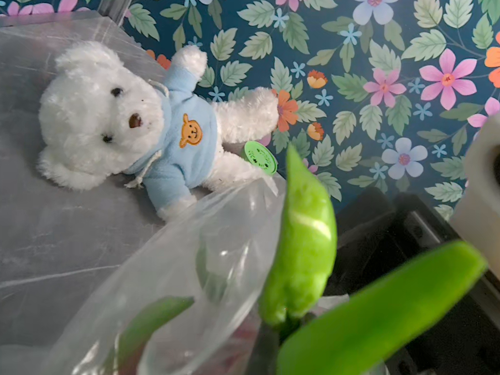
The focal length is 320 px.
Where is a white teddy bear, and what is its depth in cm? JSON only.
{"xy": [116, 125], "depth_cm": 32.8}
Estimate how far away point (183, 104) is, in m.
0.411
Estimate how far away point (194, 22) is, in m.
0.634
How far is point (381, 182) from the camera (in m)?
0.694
